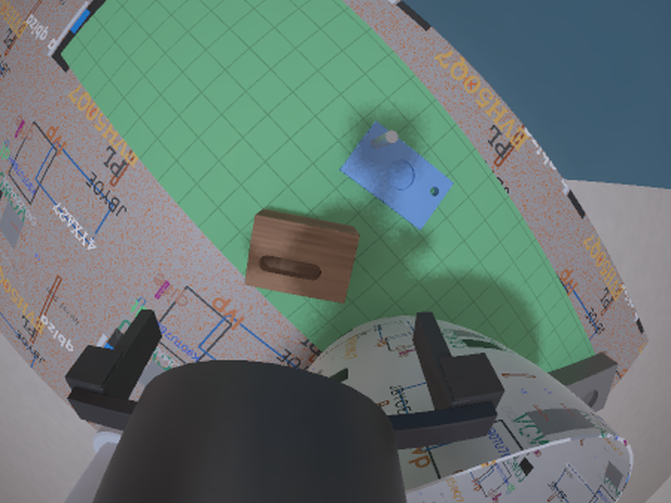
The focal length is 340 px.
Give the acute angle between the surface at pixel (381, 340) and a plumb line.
11°
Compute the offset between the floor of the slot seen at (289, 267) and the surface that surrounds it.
1.0 centimetres
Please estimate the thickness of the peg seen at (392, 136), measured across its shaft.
0.7 centimetres
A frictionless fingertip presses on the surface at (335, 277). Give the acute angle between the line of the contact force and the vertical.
0°
